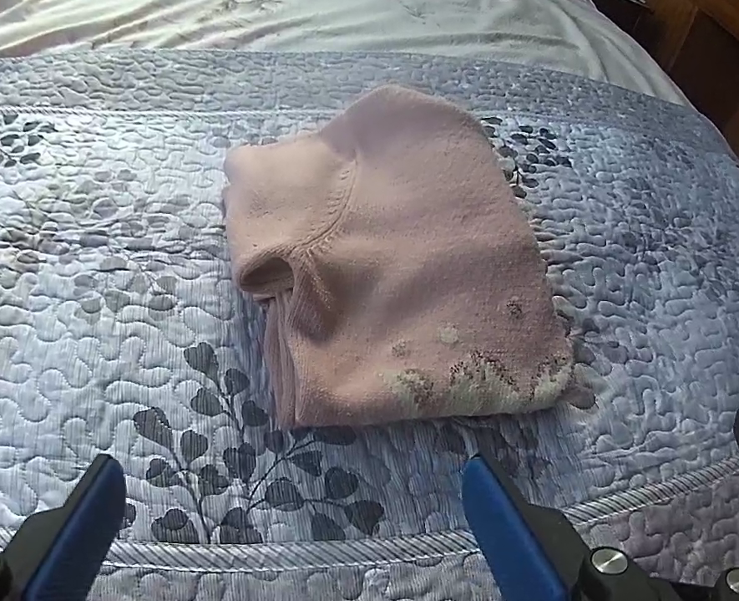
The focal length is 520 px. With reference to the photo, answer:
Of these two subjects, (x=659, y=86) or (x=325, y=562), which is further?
(x=659, y=86)

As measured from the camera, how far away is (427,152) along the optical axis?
409mm

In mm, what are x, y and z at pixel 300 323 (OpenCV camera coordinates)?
(-45, 15, 329)

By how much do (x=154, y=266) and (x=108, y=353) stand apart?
9.2cm

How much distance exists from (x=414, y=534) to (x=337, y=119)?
0.355 m

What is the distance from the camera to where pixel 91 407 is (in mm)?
305

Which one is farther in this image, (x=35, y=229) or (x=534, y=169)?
(x=534, y=169)

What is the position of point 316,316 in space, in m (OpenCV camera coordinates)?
(-0.035, 0.010, 0.333)

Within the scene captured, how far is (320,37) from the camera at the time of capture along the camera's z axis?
2.387ft

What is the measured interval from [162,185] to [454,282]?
300 mm

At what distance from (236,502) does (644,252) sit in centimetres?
47.9

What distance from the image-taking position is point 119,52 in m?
0.608

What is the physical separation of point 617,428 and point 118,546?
0.371 metres

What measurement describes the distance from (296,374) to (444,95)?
50.1 centimetres

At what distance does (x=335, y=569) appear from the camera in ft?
0.938

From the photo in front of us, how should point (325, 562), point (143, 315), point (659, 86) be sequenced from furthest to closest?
point (659, 86)
point (143, 315)
point (325, 562)

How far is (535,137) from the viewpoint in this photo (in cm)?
60.9

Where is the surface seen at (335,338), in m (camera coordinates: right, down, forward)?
(-0.023, 0.025, 0.339)

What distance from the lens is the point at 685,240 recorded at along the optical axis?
539 millimetres

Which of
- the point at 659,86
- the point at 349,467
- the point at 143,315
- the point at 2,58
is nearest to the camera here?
the point at 349,467

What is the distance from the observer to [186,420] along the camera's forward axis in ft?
1.040

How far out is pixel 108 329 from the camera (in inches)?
13.53

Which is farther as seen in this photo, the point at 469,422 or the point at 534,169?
the point at 534,169
